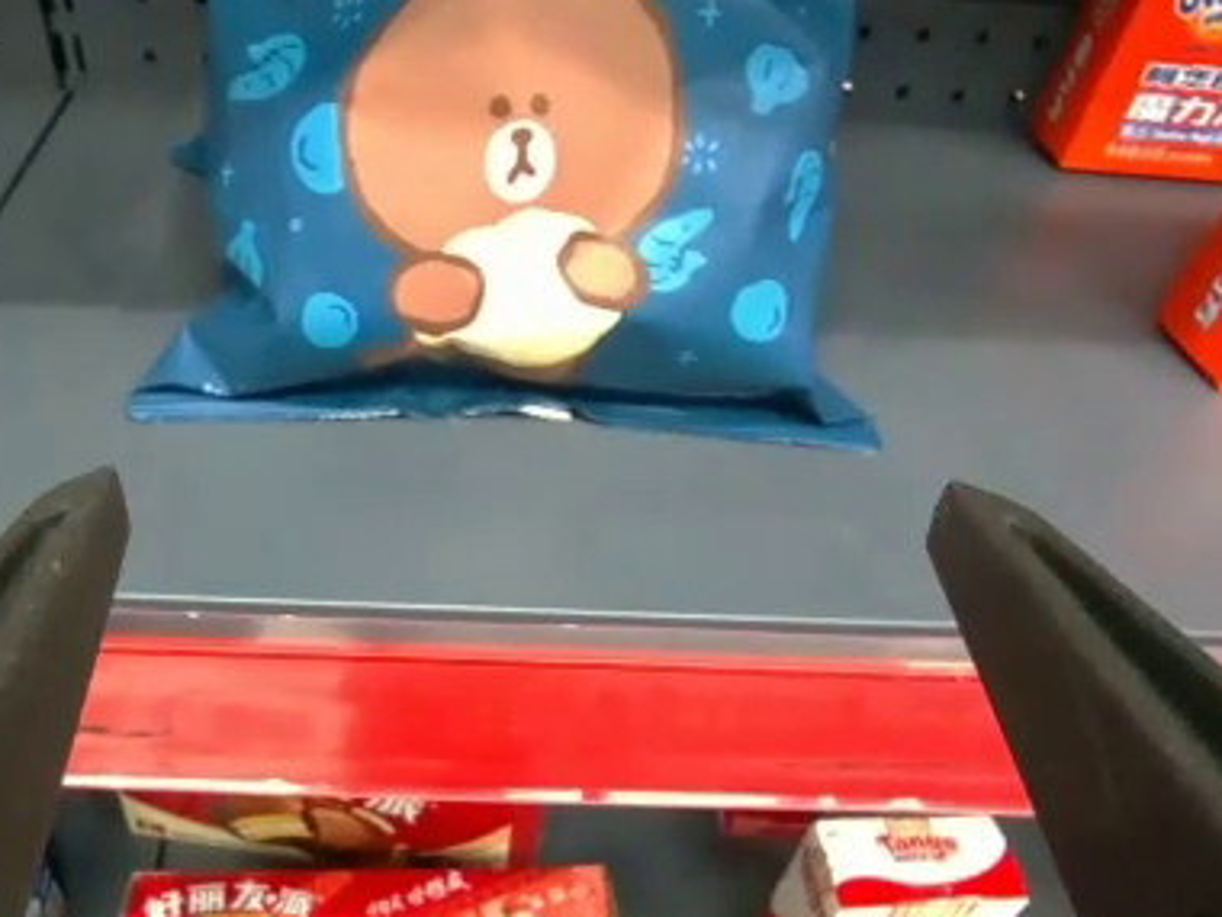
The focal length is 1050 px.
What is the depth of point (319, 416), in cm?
30.0
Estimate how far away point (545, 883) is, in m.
0.52
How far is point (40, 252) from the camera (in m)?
0.36
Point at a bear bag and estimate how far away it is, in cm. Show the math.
Pixel: (516, 185)
Edges: (203, 179), (830, 205)
Size in the image = sqrt((830 - 203)^2 + (205 - 179)^2) = 628 px
True size ≈ 16.9 cm
Distance from the camera = focal length * true size / size in the image = 1050 * 16.9 / 628 = 28.3 cm
